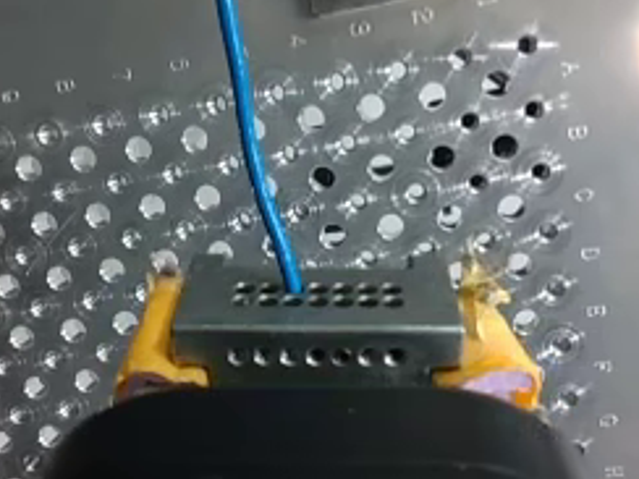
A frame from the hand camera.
line length pixel (x=6, y=9) to the connector seen at (x=312, y=318) (inches): 7.9
farther item, the connector seen at (x=312, y=318) vs pixel (x=56, y=323): pixel (x=56, y=323)
pixel (x=9, y=92) depth value (inches): 10.6
distance pixel (x=69, y=231) to pixel (x=158, y=77) (inches): 2.5
